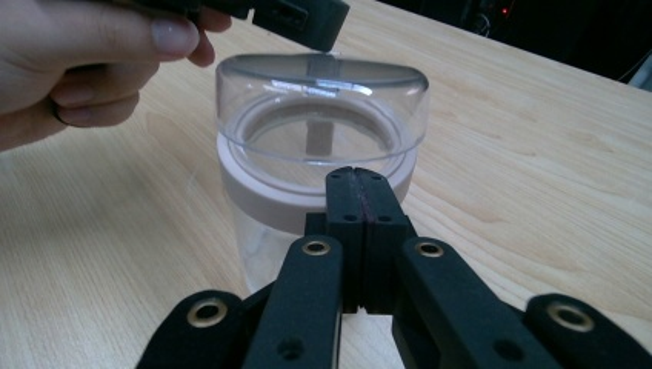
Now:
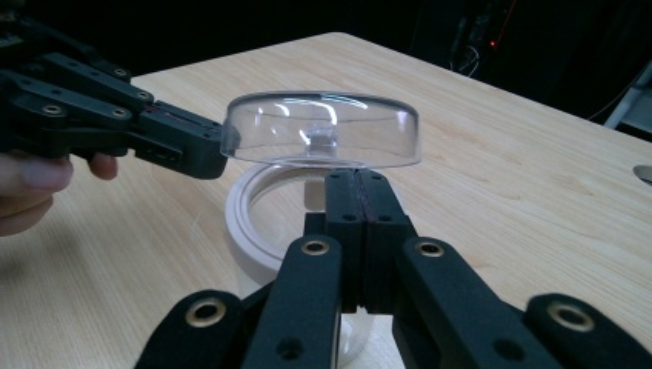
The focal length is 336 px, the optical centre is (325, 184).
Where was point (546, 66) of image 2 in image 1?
[561, 34]
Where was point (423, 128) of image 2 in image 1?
[432, 85]
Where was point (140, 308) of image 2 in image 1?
[135, 259]
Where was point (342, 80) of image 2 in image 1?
[347, 38]
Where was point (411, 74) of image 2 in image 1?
[420, 33]
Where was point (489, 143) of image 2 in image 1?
[503, 101]
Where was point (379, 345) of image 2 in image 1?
hidden
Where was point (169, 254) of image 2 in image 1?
[165, 207]
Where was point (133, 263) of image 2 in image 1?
[127, 216]
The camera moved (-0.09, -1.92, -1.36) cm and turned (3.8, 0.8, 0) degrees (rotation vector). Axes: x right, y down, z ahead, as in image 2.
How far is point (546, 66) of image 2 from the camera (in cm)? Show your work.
Same point in image 1: (561, 34)
Lens distortion: small
Corrected for the turn = (561, 34) rotated by (-3.8, -0.8, 0) degrees = (548, 61)
Shift in y = 61 - 66 = -5 px, too small to triangulate
Estimated depth: about 141.5 cm
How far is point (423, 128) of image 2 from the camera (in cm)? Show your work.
Same point in image 1: (432, 85)
Lens distortion: small
Corrected for the turn = (432, 85) rotated by (-3.8, -0.8, 0) degrees = (425, 109)
Shift in y = 109 - 128 = -19 px
Pixels from centre = 109 - 184 = -75 px
Depth = (focal length * move down - pixels from centre * move ahead) / shift = (336 * (-1.92) - (-75) * (-1.36)) / (-19) = (-645.12 - 102) / (-19) = -747.12 / (-19) = 39.3 cm
